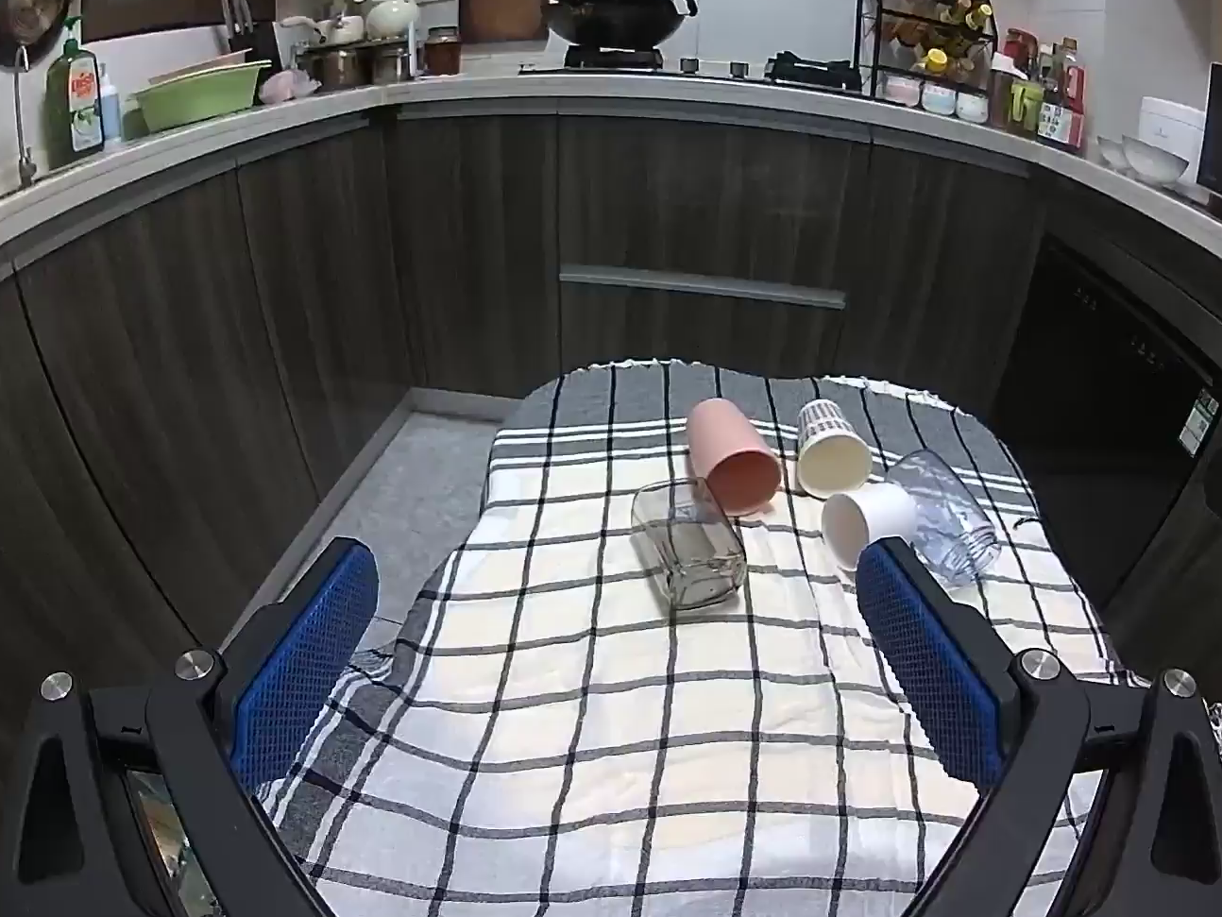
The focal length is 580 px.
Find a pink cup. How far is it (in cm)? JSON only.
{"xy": [733, 453], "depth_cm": 48.4}
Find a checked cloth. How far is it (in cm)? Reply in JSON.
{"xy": [577, 755], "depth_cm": 31.1}
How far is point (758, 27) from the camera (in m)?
1.33
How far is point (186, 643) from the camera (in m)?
0.63
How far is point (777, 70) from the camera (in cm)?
108.9
